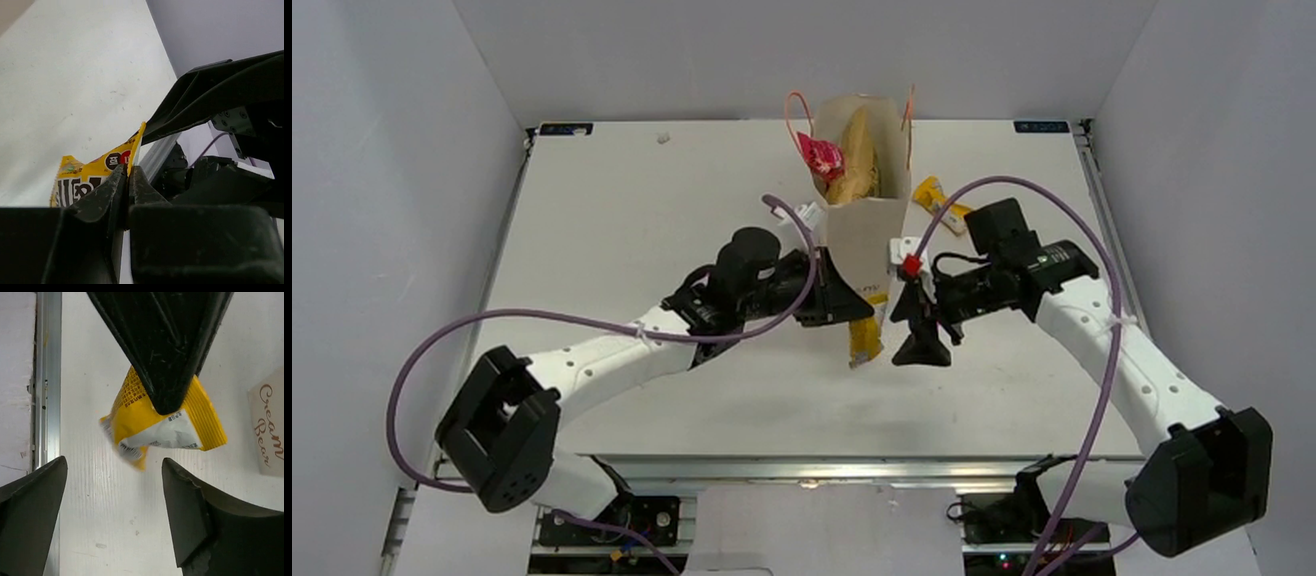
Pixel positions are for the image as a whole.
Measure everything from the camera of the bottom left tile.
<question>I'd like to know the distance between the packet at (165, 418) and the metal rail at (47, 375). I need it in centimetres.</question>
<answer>Roughly 27.0cm.</answer>
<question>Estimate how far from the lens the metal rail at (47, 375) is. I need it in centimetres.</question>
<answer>Roughly 33.3cm.</answer>
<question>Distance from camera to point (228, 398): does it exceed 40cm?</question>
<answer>No.</answer>
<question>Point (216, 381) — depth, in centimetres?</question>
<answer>Roughly 31.8cm.</answer>
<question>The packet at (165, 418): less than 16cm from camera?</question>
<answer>Yes.</answer>
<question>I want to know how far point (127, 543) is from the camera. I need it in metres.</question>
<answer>Roughly 0.299m.</answer>
